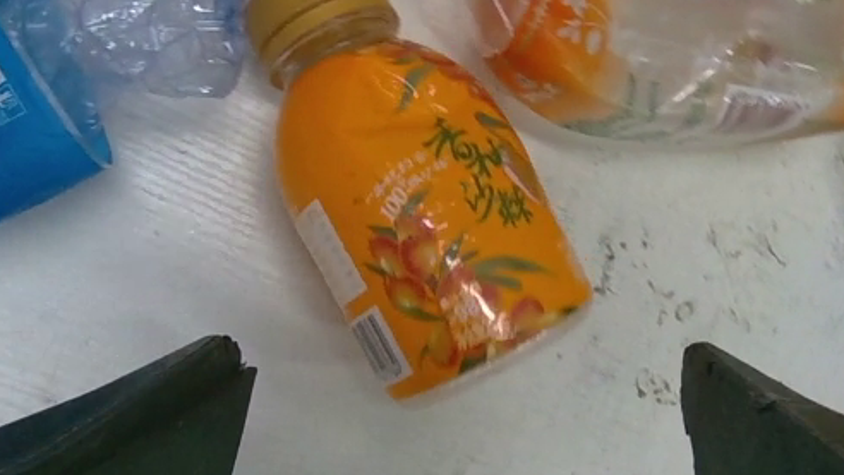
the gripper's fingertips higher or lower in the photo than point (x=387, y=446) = higher
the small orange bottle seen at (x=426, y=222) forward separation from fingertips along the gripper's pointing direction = 4 cm
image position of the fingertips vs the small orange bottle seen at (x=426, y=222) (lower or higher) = lower
